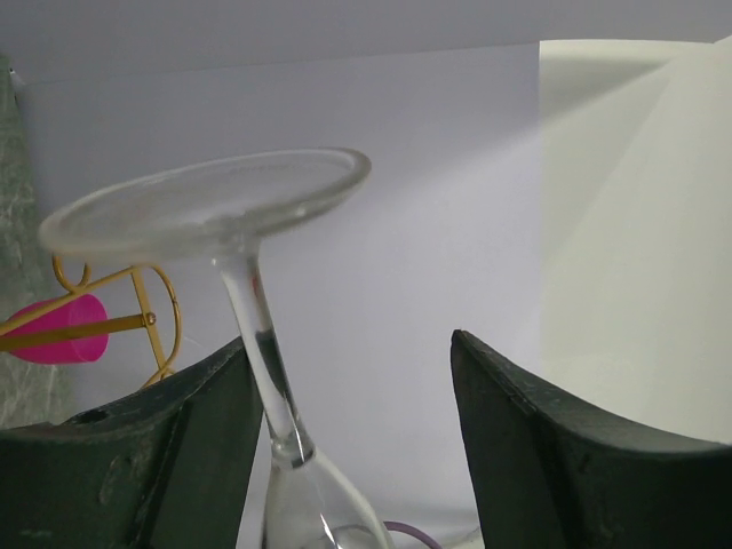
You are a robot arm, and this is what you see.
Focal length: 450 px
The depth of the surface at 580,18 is 74.2 centimetres.
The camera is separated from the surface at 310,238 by 79.9 centimetres.
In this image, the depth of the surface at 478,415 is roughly 12.2 centimetres.
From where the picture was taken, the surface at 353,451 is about 86.5 centimetres away.
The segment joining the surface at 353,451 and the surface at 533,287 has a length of 46.7 centimetres.
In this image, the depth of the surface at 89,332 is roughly 31.8 centimetres.
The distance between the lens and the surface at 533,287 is 85.1 centimetres.
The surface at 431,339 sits 84.7 centimetres from the camera.
